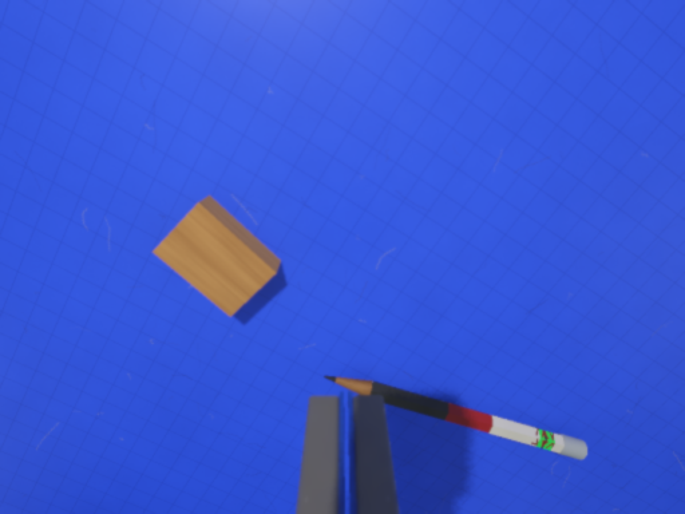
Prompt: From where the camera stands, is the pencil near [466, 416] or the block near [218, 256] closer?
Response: The block.

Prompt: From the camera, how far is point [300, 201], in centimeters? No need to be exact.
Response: 17 cm.

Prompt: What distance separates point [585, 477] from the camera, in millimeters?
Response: 226 mm.

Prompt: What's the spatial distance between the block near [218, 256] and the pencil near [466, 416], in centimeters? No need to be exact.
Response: 14 cm.

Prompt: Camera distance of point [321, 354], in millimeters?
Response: 198 mm.

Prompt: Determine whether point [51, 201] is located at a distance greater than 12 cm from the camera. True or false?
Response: True.

